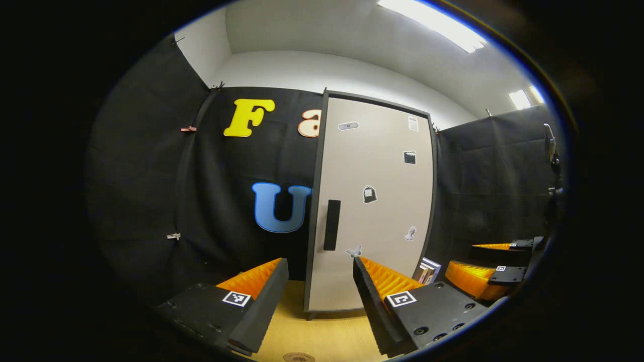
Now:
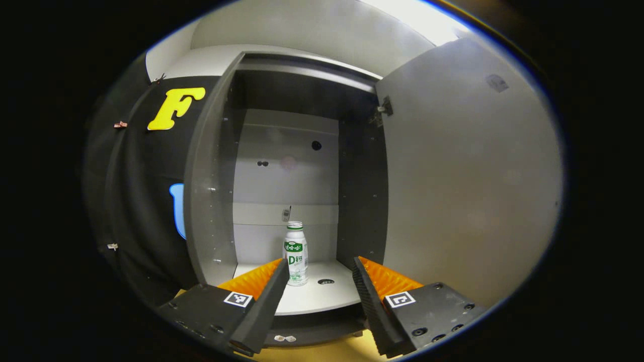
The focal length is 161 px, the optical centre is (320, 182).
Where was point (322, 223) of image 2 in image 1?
hidden
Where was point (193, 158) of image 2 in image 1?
[319, 176]
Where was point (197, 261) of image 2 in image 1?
[313, 234]
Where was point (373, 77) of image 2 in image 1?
[420, 113]
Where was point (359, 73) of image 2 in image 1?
[410, 111]
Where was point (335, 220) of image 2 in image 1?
hidden
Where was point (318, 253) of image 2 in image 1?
hidden
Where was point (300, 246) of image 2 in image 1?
hidden
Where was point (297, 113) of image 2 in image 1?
hidden
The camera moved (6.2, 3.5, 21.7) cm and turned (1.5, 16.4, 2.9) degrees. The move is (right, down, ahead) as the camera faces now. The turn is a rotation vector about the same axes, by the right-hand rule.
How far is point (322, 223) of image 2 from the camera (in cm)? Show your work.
Same point in image 1: hidden, so can't triangulate
Depth ≈ 52.9 cm
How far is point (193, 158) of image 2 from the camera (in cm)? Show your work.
Same point in image 1: (319, 176)
Lens distortion: too large to triangulate
Depth ≈ 17.6 cm
